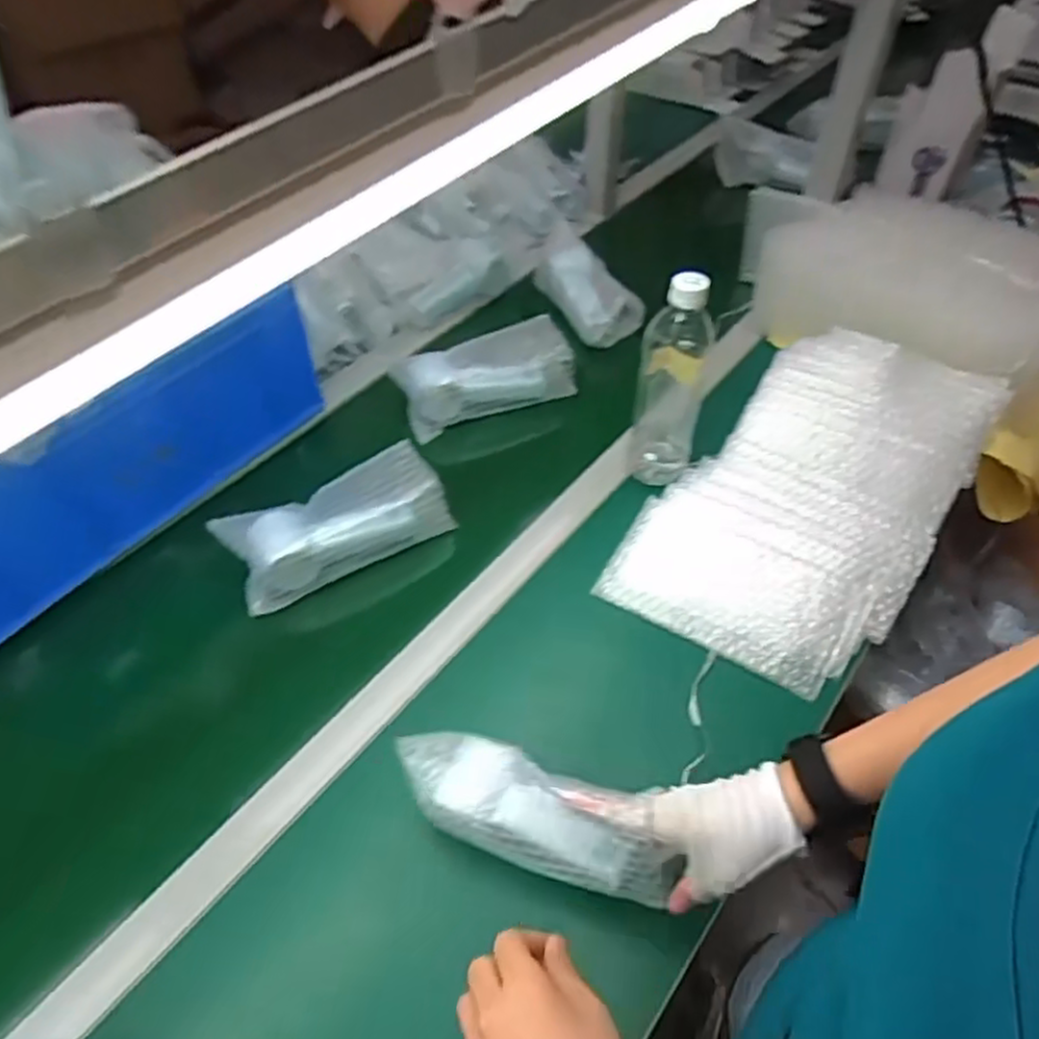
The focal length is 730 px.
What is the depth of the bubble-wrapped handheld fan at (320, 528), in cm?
72.1
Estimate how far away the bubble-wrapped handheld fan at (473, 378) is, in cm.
86.7
